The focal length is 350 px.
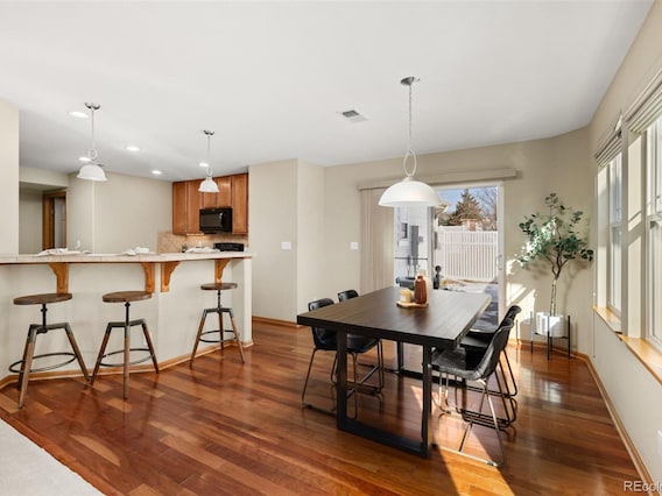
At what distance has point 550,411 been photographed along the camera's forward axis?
8.54 ft

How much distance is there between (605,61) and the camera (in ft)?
7.84

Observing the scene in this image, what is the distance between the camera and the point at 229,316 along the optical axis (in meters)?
4.19

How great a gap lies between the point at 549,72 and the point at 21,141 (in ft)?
18.5

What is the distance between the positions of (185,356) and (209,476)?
2.02m

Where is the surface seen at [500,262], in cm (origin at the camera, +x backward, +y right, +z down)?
(-439, 214, 18)

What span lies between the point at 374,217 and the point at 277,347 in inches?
92.2

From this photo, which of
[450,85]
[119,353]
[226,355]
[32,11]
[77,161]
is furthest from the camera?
[77,161]

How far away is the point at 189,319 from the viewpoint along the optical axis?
3.72m

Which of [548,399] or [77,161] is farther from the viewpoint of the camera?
[77,161]

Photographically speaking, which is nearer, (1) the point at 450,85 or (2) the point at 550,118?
(1) the point at 450,85

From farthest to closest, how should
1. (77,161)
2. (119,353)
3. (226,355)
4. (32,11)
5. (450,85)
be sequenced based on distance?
(77,161)
(226,355)
(119,353)
(450,85)
(32,11)

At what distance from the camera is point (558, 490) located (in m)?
1.78

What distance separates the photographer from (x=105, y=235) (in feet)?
19.8

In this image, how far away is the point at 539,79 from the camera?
265cm

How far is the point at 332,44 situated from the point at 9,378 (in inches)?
152

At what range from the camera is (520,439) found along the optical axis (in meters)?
2.23

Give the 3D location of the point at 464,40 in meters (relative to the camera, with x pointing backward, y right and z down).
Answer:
(-2.13, 0.82, -1.28)

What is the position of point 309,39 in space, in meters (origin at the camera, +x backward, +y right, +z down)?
(-2.12, -0.13, -1.28)

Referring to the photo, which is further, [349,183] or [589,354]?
[349,183]

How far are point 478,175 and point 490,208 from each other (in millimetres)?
481

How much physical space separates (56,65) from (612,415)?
468cm

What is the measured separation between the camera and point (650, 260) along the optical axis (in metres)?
2.15
